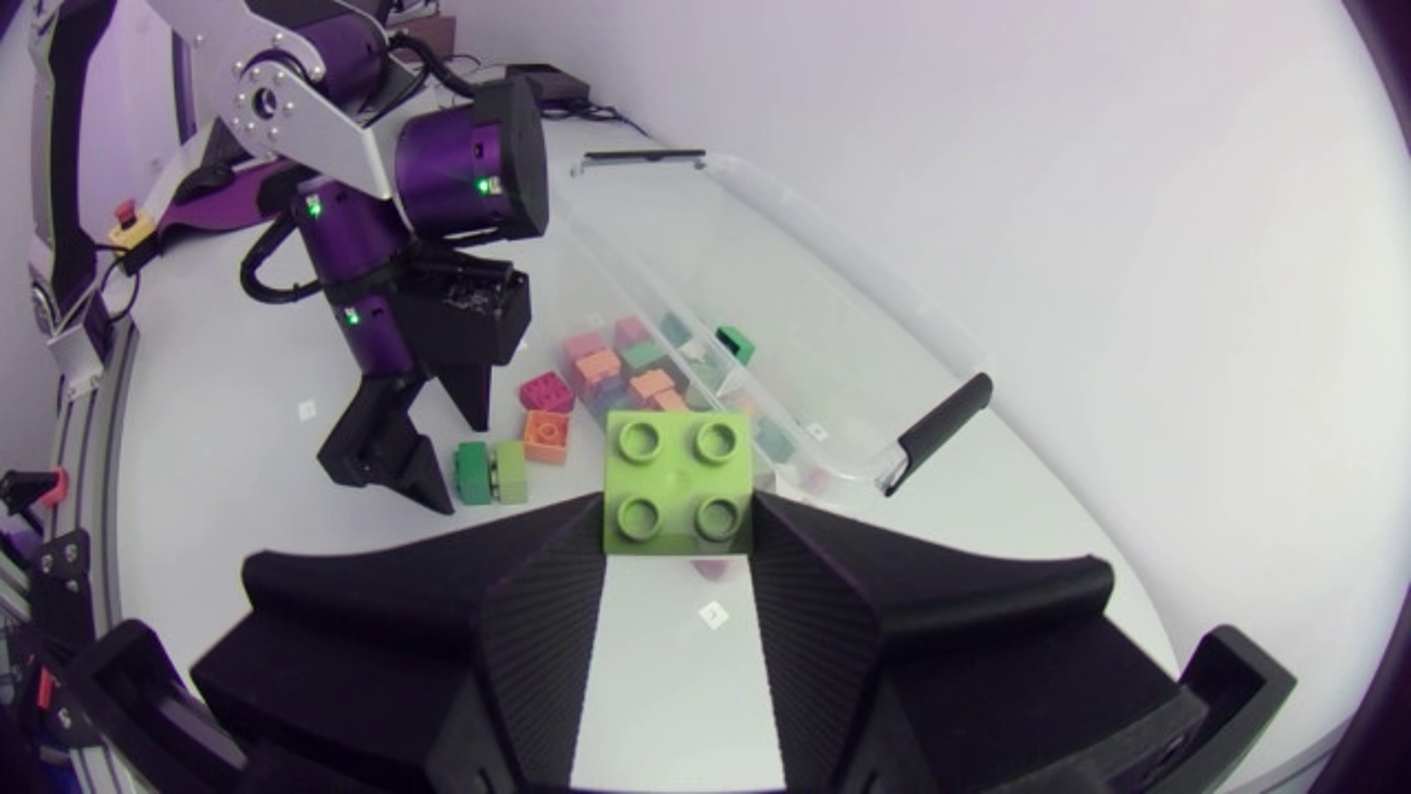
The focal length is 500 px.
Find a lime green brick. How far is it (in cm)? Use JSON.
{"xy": [677, 486], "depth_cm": 10.3}
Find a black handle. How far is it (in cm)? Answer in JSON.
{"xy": [944, 420], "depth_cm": 21.2}
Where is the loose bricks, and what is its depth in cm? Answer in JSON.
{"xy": [490, 468], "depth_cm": 32.4}
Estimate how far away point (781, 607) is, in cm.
7.3
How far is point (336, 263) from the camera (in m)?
0.18
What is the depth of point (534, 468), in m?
0.35
